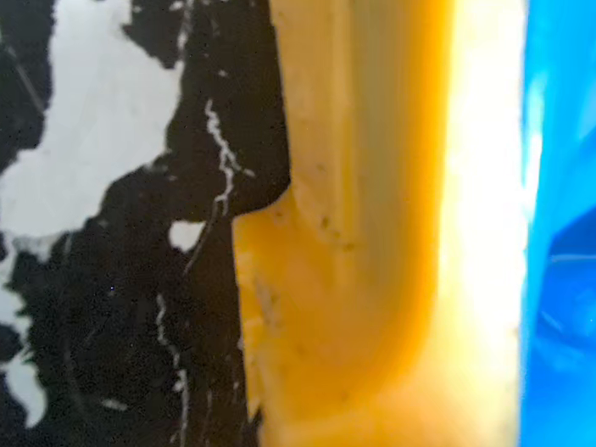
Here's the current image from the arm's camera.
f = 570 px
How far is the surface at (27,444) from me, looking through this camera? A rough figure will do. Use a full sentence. The camera is separated from the surface at (27,444) by 11 cm.
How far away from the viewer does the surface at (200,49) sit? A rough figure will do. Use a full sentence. From the lens, the surface at (200,49) is about 10 cm away.
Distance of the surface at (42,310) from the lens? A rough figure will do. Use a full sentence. The surface at (42,310) has a depth from the camera of 10 cm.
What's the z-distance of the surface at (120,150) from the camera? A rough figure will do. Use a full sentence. Relative to the camera, the surface at (120,150) sits at a depth of 10 cm.
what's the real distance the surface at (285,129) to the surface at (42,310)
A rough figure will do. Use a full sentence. The surface at (285,129) and the surface at (42,310) are 5 cm apart.
